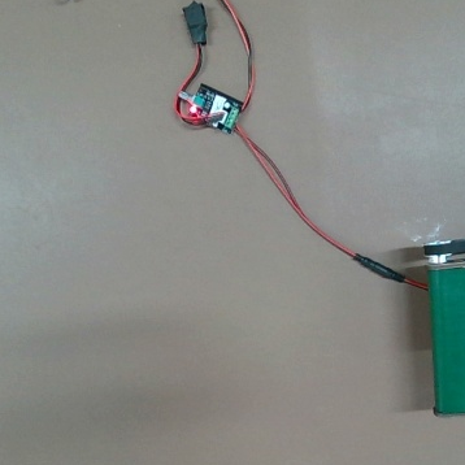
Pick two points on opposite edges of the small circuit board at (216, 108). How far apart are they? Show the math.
Physical span: about 5.1 cm
Edges: (193, 97), (237, 119)
Span in the image = sqrt((237 - 193)^2 + (119 - 97)^2) = 49 px
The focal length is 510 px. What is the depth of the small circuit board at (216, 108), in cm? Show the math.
Depth = focal length * physical span / span in the image = 510 * 5.1 / 49 = 53.1 cm
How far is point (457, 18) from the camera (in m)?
0.511
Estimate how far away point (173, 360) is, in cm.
58.8
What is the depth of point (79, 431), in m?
0.609
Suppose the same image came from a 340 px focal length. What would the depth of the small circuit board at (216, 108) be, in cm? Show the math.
Depth = focal length * physical span / span in the image = 340 * 5.1 / 49 = 35.4 cm
